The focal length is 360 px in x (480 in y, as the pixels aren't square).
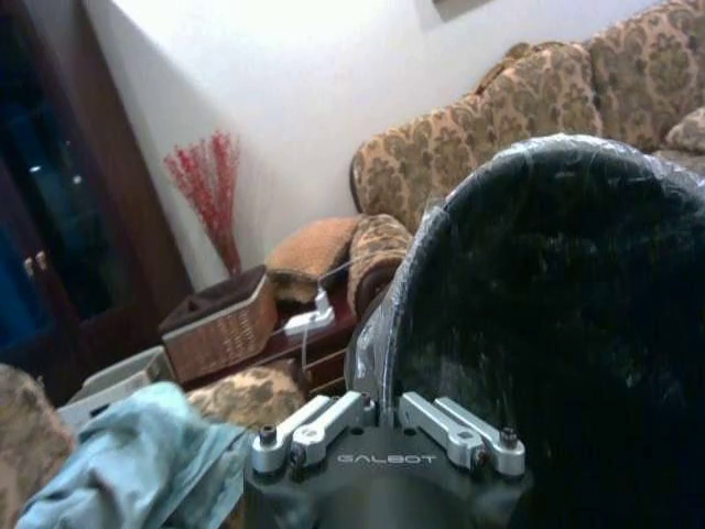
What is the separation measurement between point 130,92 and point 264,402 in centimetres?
185.1

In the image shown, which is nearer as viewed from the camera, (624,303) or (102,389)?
(624,303)

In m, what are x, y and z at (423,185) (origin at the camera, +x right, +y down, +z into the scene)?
(0.344, -0.320, 1.850)

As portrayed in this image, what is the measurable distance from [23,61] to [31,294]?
2.749 ft

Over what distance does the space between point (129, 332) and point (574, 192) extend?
7.033ft

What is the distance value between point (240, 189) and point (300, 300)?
2.455 feet

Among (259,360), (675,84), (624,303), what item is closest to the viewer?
(624,303)

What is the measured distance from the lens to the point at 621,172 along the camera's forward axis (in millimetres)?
248

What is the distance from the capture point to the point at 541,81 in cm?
181.6

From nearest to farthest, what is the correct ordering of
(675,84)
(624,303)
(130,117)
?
1. (624,303)
2. (675,84)
3. (130,117)

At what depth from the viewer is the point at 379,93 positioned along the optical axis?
2.066 metres

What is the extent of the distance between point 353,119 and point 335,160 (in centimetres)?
20.4

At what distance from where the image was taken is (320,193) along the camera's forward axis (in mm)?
2168

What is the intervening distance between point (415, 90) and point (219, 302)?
139.3 cm

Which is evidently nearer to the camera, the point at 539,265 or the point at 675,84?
the point at 539,265

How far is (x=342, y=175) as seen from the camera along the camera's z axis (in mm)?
2152

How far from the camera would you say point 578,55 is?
1813mm

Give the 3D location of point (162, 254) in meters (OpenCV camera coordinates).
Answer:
(-1.115, -0.062, 2.047)

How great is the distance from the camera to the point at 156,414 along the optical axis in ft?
2.502

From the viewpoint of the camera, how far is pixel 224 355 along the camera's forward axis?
152.1cm

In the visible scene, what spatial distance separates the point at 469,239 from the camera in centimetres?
28.1

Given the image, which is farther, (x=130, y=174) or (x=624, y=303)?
(x=130, y=174)

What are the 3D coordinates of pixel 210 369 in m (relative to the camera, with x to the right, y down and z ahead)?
(-0.627, 0.327, 1.537)
